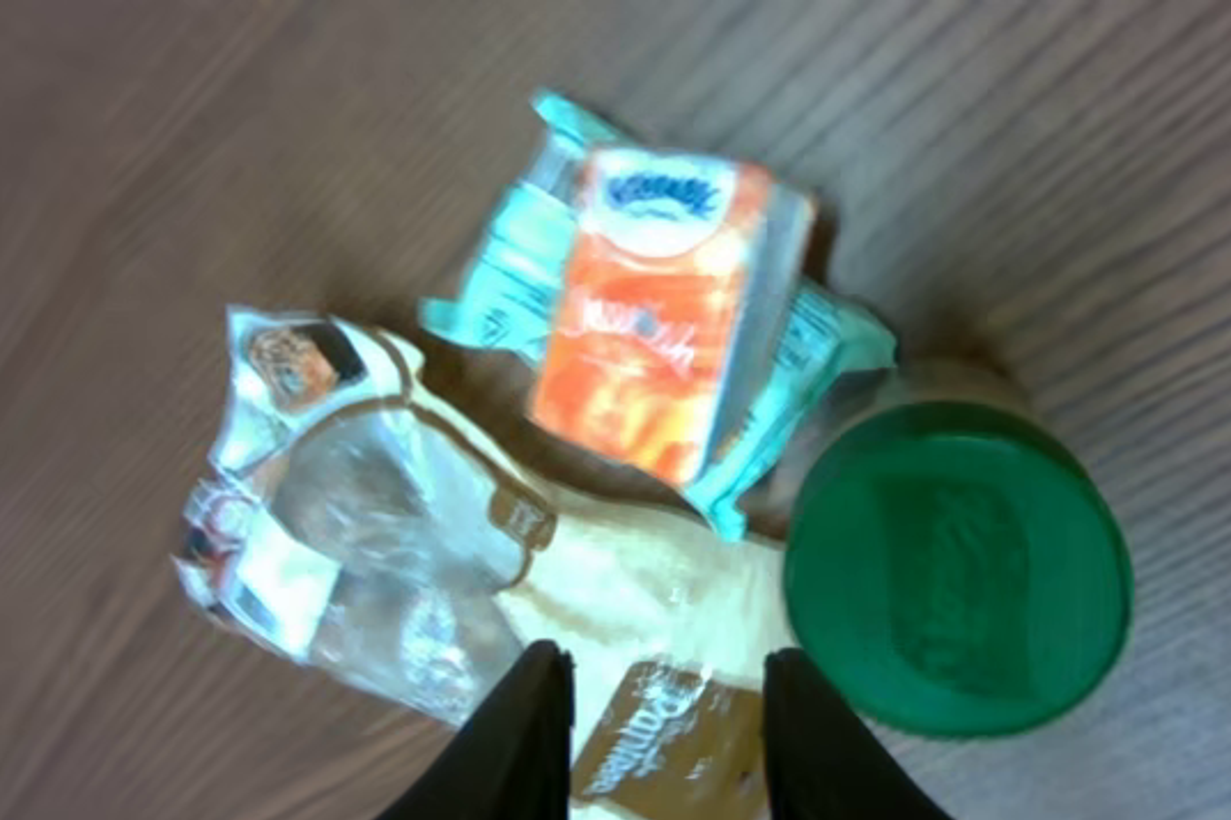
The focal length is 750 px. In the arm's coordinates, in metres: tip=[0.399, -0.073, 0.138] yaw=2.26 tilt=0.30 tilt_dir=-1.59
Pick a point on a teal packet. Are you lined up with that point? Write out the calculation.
Teal packet: pixel (839, 343)
Spot straight below the gripper: (781, 453)
Error right in the image ≈ 0.014 m
Error up in the image ≈ 0.029 m
Image right, in the arm's axes = (cos(yaw), sin(yaw)) = (cos(2.26), sin(2.26)) = (-0.636, 0.772)
Image up, in the arm's axes = (-sin(yaw), cos(yaw)) = (-0.772, -0.636)
Move = error right × image right + error up × image up = 0.014 × (-0.636, 0.772) + 0.029 × (-0.772, -0.636) = (-0.031, -0.008) m
New position = tip + move = (0.399, -0.073) + (-0.031, -0.008) = (0.368, -0.081) m
Length of the move = √((-0.031)² + (-0.008)²) = 0.032 m
Lined up (within 0.02 m)? 0.032 ≥ 0.02, so no
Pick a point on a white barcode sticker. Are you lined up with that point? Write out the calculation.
White barcode sticker: pixel (276, 596)
Spot straight below the gripper: (781, 453)
Error right in the image ≈ -0.146 m
Error up in the image ≈ -0.050 m
Image right, in the arm's axes = (cos(yaw), sin(yaw)) = (cos(2.26), sin(2.26)) = (-0.636, 0.772)
Image up, in the arm's axes = (-sin(yaw), cos(yaw)) = (-0.772, -0.636)
Move = error right × image right + error up × image up = -0.146 × (-0.636, 0.772) + (-0.050) × (-0.772, -0.636) = (0.131, -0.081) m
New position = tip + move = (0.399, -0.073) + (0.131, -0.081) = (0.530, -0.154) m
Length of the move = √(0.131² + (-0.081)²) = 0.154 m
Lined up (within 0.02 m)? 0.154 ≥ 0.02, so no
